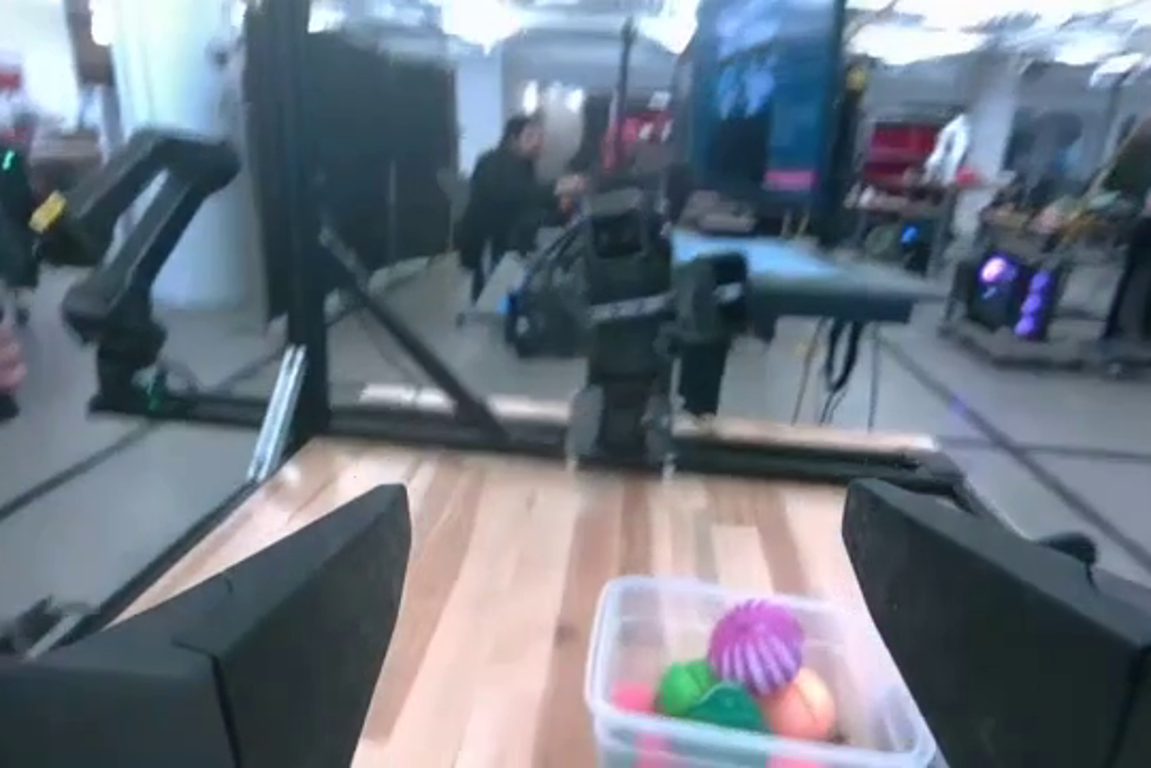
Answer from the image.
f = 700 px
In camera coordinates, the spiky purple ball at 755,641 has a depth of 38.7 cm.
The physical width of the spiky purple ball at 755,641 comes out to 5.6 cm.
